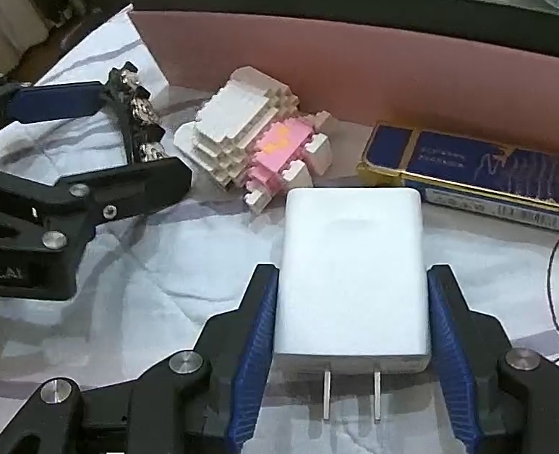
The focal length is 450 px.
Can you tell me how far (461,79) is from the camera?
0.115 meters

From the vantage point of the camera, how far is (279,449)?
114 millimetres

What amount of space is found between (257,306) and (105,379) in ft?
0.247

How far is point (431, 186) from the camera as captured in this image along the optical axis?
0.130 meters

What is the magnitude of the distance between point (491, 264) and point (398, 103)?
0.060m

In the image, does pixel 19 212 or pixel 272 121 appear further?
pixel 272 121

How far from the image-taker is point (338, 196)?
12.4 centimetres

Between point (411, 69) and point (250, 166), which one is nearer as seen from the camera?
point (411, 69)

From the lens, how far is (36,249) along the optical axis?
10.8 centimetres

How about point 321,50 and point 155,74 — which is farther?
point 155,74

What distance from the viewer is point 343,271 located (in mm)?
113

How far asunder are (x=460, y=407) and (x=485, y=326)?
0.066ft

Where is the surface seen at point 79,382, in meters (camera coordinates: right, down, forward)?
(-0.072, 0.057, 0.141)

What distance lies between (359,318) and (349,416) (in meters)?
0.030

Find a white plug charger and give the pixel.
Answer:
[351,272]

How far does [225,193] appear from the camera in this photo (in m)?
0.165

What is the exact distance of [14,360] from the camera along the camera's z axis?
154 mm

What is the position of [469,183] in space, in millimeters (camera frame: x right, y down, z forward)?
(56, -12, 123)
